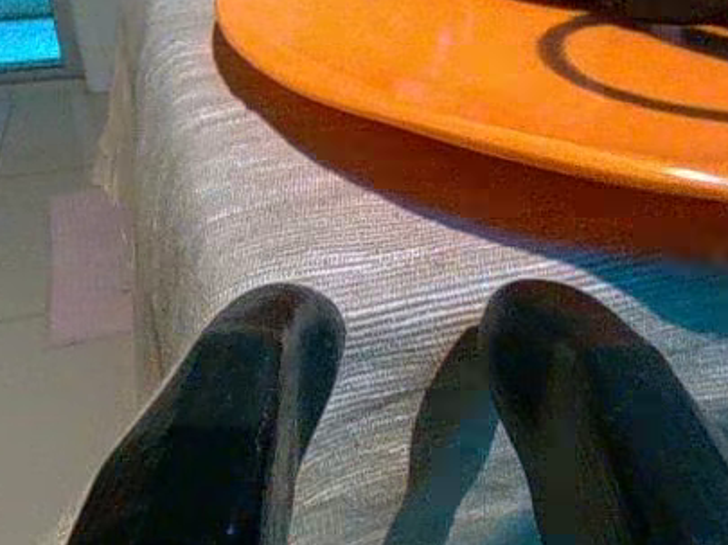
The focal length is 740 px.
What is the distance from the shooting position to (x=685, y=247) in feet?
0.406

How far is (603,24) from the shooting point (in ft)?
0.661

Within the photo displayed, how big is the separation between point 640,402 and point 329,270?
0.059 m

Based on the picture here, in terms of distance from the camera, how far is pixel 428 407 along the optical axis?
11.6 cm

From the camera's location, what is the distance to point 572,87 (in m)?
0.159

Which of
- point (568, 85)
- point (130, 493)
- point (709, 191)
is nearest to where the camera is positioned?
point (130, 493)

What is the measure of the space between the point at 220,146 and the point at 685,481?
115mm

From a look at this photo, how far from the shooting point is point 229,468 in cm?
6.3

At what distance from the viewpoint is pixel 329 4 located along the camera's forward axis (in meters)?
0.199

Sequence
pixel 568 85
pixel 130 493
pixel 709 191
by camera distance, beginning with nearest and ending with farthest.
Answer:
pixel 130 493 < pixel 709 191 < pixel 568 85

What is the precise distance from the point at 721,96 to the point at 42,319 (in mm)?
1095

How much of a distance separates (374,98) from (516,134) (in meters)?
0.027

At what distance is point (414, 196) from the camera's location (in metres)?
0.132

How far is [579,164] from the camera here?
0.106 m

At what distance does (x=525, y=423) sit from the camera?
0.094 metres

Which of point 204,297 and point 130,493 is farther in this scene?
point 204,297

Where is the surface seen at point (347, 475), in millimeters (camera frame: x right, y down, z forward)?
(-3, 32, 116)

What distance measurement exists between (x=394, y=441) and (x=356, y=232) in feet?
0.114

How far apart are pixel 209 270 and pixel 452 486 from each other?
5.4 centimetres

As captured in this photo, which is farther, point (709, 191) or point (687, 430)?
point (709, 191)

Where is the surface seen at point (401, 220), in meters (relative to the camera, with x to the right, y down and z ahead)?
(0.007, -0.009, 0.127)

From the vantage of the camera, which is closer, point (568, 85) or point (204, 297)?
point (204, 297)

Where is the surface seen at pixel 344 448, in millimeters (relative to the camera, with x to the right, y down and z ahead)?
(-3, 27, 114)
